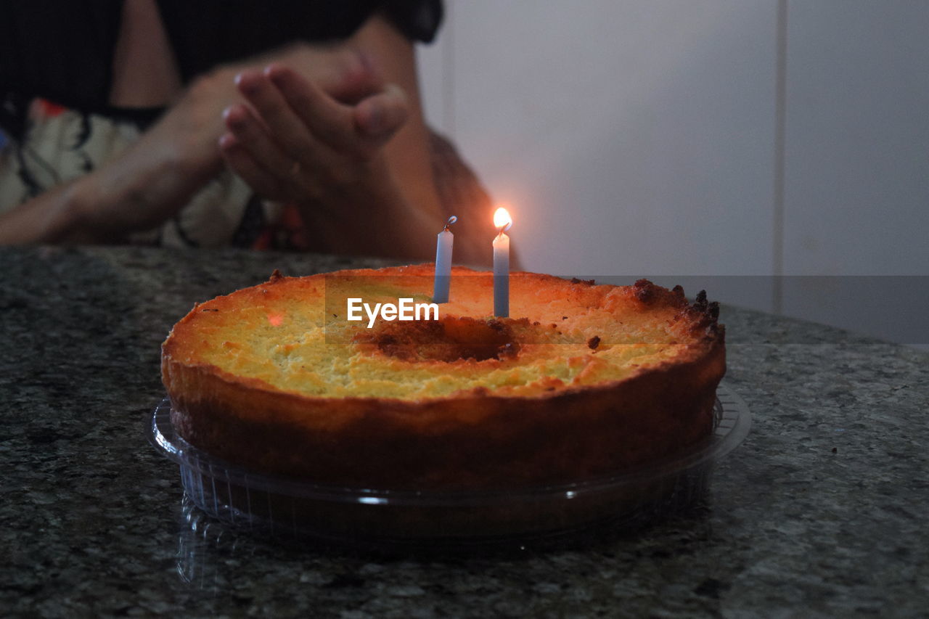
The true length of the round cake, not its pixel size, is 8.9 inches.
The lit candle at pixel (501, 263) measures 0.3 inches across.
